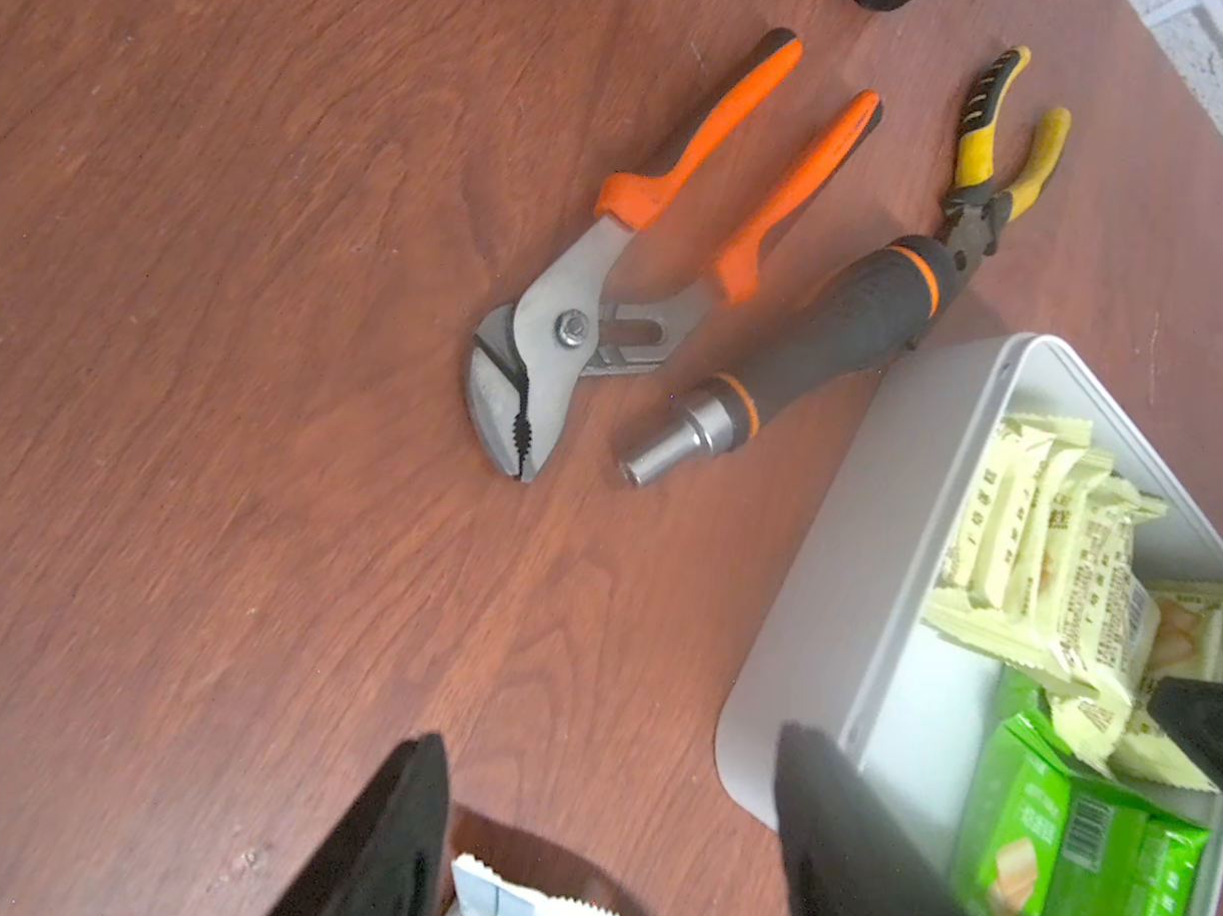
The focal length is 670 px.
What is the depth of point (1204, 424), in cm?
39.8
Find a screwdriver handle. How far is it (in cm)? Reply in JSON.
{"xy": [888, 292], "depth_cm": 24.2}
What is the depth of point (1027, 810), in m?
0.267
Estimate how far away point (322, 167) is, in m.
0.193
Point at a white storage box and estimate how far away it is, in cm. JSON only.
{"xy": [848, 668], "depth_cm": 20.1}
